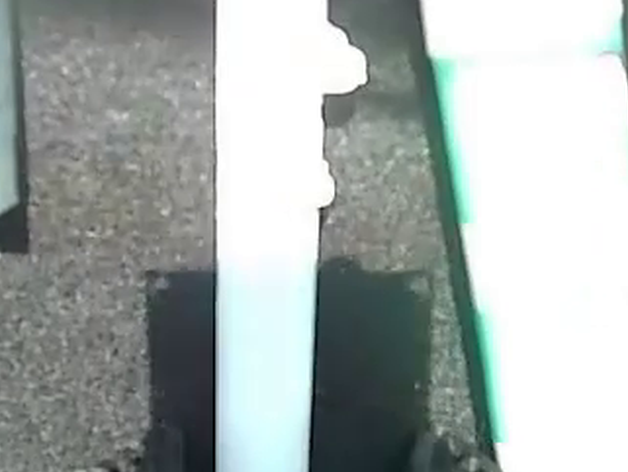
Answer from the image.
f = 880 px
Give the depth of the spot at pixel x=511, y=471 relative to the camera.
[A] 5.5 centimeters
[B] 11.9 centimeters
B
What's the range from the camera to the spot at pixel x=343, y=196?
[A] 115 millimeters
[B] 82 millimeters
A
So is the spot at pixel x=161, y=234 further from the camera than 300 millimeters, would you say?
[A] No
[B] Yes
A
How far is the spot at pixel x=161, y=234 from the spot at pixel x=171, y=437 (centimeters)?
2.8 centimeters
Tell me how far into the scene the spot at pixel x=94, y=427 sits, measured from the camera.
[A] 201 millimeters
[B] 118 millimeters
B
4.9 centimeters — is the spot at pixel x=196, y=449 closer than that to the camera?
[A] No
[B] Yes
A
